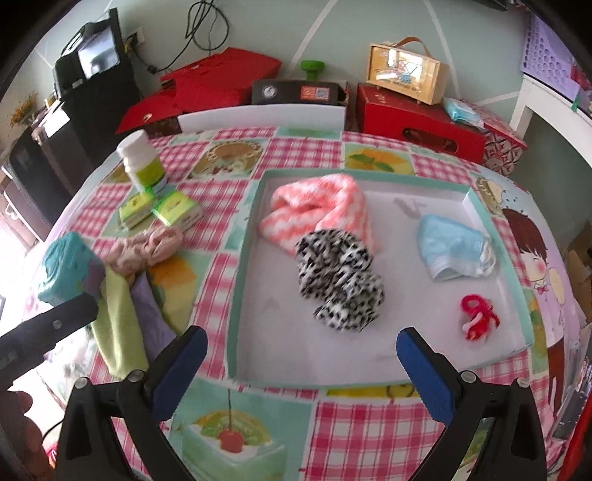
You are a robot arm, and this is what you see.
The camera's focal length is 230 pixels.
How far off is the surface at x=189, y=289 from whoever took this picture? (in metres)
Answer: 0.208 m
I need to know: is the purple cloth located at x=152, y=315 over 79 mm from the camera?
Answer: yes
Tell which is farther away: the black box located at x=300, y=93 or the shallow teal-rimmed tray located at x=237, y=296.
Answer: the black box
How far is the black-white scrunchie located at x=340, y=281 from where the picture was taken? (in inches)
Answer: 6.6 in
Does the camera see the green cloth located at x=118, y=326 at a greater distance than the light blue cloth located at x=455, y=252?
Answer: no
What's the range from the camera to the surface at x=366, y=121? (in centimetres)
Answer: 41.2 cm
